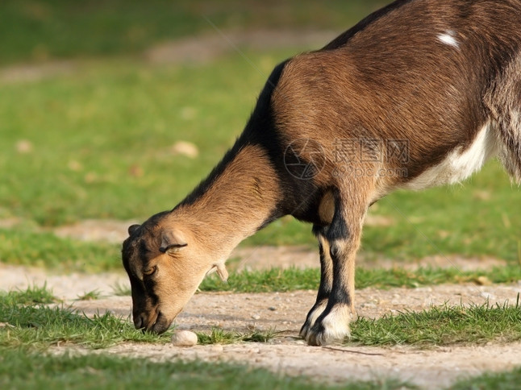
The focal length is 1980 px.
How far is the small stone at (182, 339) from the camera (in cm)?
982.4
